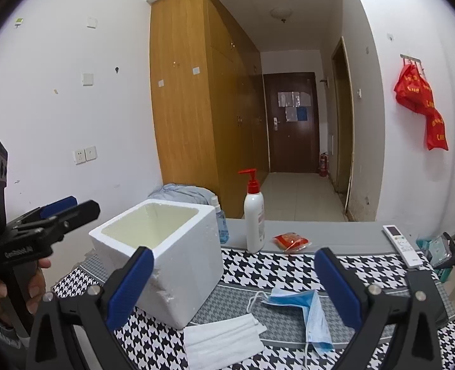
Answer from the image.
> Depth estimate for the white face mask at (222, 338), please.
22.8 centimetres
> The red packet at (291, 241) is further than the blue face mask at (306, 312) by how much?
20.3 centimetres
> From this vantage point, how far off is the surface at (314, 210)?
219.4 centimetres
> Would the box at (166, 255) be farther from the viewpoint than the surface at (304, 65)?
no
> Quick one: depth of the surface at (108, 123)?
118.4 centimetres
